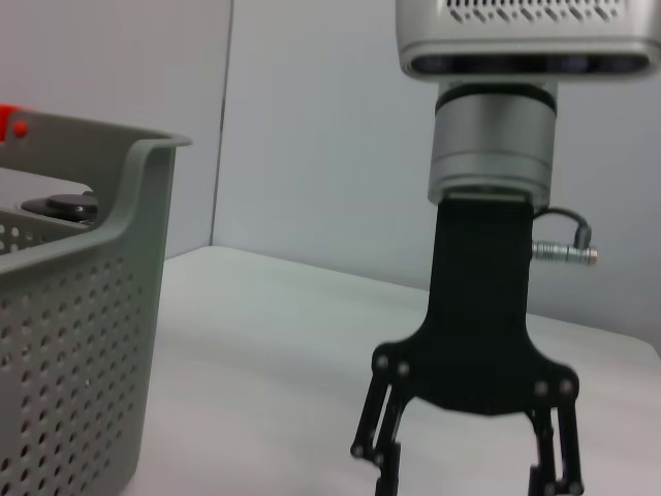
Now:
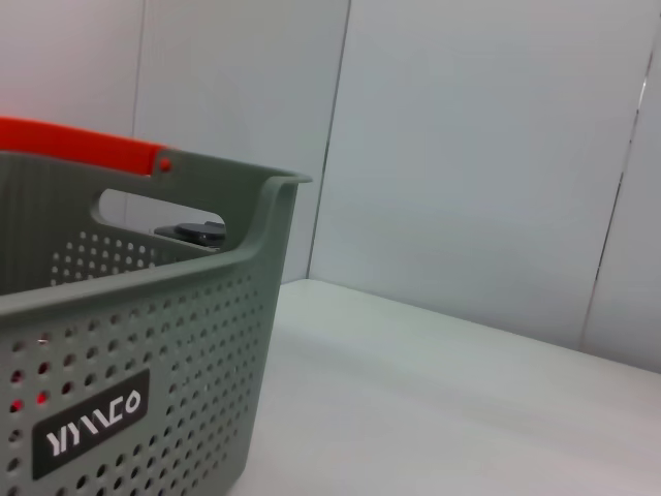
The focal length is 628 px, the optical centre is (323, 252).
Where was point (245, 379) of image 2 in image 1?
[126, 375]
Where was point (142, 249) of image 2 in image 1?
[1, 229]
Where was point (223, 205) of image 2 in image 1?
[89, 174]
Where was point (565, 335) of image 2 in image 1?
hidden
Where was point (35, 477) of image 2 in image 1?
out of view
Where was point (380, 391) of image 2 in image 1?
[289, 362]
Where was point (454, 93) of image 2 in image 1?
[353, 43]
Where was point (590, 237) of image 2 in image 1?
hidden
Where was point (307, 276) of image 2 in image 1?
[210, 242]
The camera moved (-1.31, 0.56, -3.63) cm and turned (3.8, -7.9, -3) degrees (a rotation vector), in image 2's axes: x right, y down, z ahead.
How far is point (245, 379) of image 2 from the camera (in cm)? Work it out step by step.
In image 1: (126, 375)
Lens distortion: small
With the camera's turn undone = (126, 375) rotated by (-3.8, 7.9, 3) degrees = (209, 406)
Shift in x = 209 - 245 = -36 px
Pixels from centre = 209 - 323 = -114 px
Depth = (focal length × move right - pixels from centre × move ahead) / shift = (628 × (-1.31) - (-114) × (-3.63)) / (-36) = (-822.68 - 413.82) / (-36) = -1236.5 / (-36) = 34.3 cm
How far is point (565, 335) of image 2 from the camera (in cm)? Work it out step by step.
In image 1: hidden, so can't triangulate
Estimated depth ≈ 82.5 cm
